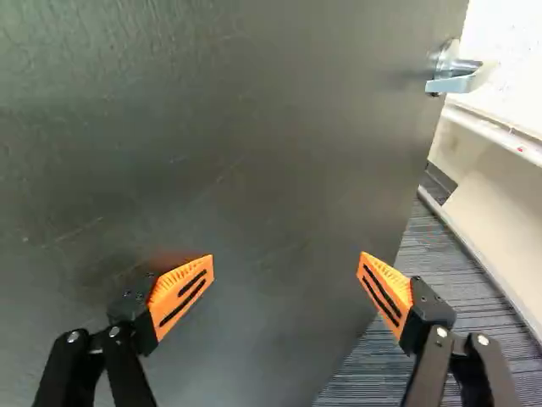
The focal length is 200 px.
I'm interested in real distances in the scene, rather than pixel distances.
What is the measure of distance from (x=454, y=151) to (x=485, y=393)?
6.361ft

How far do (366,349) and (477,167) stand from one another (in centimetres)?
118.2

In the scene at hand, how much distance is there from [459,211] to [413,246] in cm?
36.3

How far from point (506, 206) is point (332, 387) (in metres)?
1.158

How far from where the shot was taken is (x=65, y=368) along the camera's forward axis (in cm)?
8.3

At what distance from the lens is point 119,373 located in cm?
8.3

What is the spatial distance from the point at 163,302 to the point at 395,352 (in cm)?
106.9

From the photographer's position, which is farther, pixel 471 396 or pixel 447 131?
pixel 447 131

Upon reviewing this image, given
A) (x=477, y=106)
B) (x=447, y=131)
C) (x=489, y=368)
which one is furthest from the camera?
(x=447, y=131)

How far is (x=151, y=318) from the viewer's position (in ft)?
0.369

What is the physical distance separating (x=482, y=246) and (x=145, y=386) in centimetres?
151.8

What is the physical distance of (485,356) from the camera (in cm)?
8.8

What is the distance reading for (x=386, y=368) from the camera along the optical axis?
81.1cm

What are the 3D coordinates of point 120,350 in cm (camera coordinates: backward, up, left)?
(-9.3, -6.5, 7.4)

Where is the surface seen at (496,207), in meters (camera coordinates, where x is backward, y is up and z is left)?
(-0.996, 0.023, -1.108)

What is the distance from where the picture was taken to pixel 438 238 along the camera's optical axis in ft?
4.127

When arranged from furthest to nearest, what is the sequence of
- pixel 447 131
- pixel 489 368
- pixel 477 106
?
1. pixel 447 131
2. pixel 477 106
3. pixel 489 368

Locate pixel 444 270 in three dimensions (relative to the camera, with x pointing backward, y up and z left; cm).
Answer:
(-109.7, -32.0, -91.5)

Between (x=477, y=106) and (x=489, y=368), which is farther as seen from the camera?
(x=477, y=106)

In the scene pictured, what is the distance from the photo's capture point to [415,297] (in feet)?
0.389

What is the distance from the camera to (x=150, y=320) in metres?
0.112

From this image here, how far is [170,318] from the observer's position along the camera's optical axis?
132 millimetres
